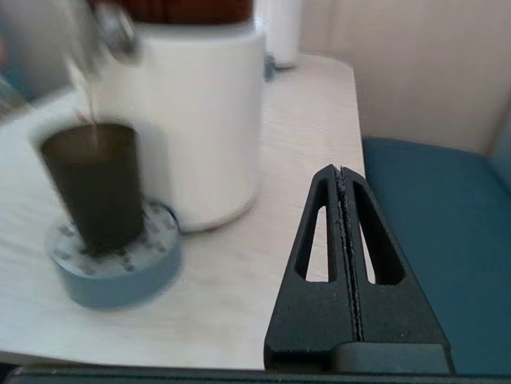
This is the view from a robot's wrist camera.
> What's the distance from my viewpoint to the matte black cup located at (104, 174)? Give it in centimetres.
28.1 centimetres
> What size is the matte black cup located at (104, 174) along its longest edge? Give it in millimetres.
117 millimetres
